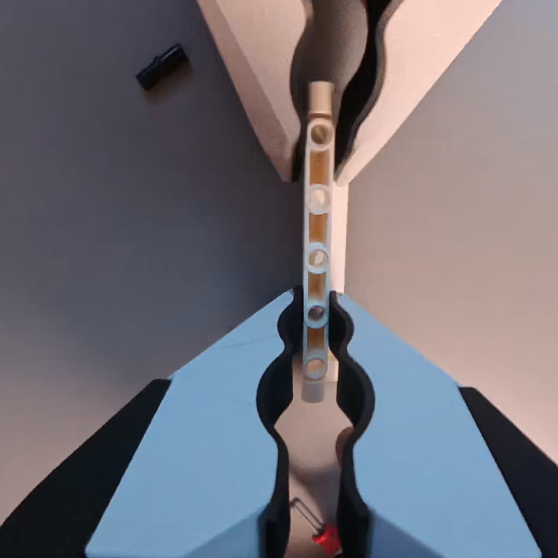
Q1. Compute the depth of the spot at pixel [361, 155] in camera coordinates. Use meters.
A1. 0.13m

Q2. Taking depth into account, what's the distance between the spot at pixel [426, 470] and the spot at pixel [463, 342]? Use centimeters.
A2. 10cm

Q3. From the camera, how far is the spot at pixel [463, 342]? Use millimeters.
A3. 158mm

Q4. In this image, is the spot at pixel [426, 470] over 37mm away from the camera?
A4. yes

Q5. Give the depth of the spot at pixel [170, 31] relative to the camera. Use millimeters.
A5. 152mm

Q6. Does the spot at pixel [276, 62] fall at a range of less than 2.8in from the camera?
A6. no

